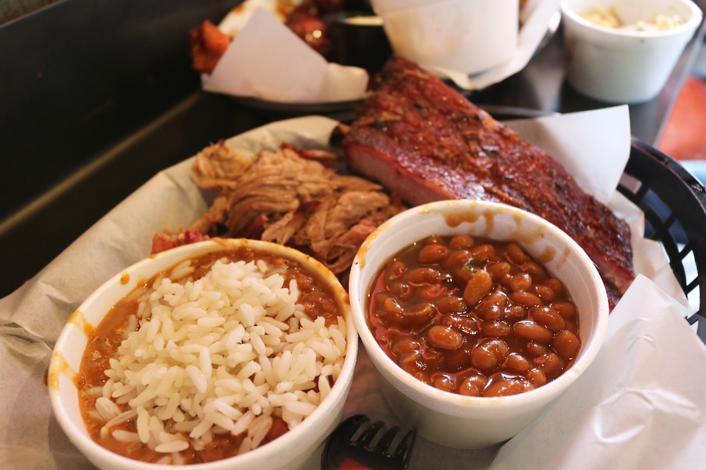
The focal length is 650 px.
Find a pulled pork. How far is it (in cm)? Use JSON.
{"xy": [290, 201], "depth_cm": 31.8}
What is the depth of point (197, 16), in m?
0.41
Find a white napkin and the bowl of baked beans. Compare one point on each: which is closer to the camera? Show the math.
White napkin: pixel (280, 67), depth ≈ 38.8 cm
Bowl of baked beans: pixel (476, 318), depth ≈ 25.4 cm
Comparison: 25.4 < 38.8
Answer: bowl of baked beans
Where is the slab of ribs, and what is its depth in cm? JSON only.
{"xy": [474, 165], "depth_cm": 32.1}
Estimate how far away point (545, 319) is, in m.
0.25
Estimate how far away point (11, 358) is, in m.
0.26
